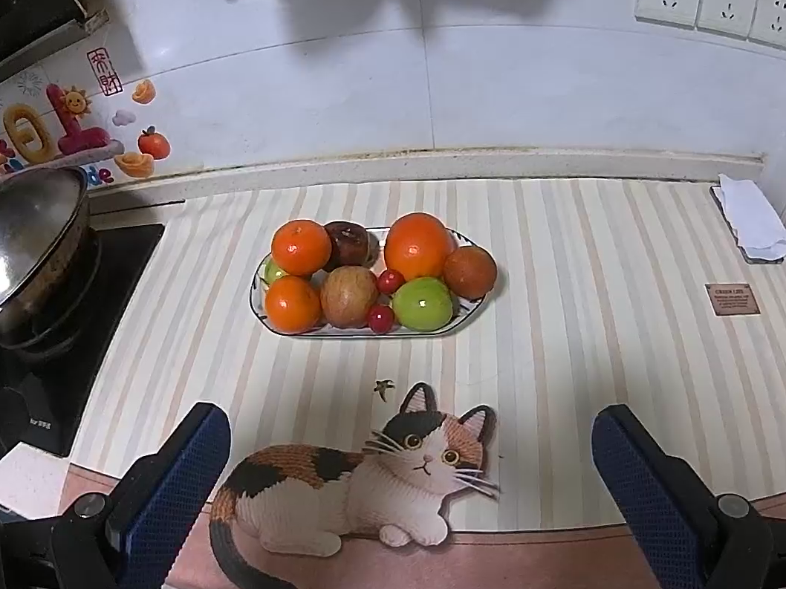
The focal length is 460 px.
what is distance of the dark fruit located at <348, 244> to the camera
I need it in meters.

0.505 meters.

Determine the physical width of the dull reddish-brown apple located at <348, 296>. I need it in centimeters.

6.0 centimeters.

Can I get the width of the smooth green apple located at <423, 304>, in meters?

0.061 meters.

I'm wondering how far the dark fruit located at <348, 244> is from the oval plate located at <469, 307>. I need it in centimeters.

14.9 centimeters.

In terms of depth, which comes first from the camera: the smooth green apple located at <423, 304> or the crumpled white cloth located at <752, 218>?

The smooth green apple.

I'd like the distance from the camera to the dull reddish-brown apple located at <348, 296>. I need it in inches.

18.1 inches.

